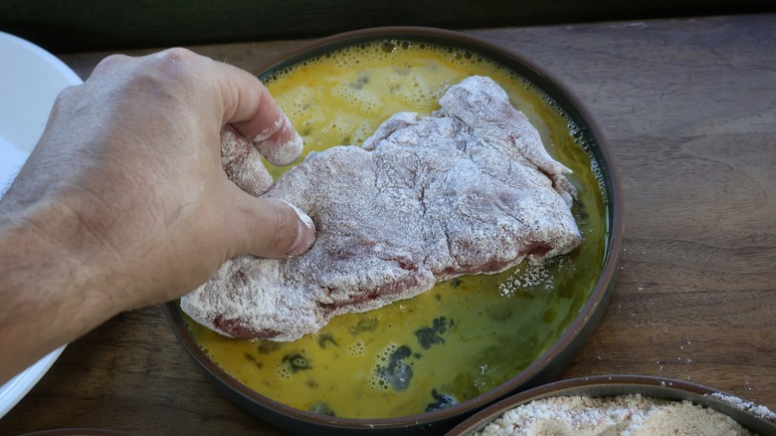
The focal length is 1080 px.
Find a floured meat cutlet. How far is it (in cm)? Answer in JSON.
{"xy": [402, 217], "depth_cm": 54.3}
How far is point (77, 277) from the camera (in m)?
0.401
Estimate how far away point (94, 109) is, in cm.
42.9
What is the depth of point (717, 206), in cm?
58.1
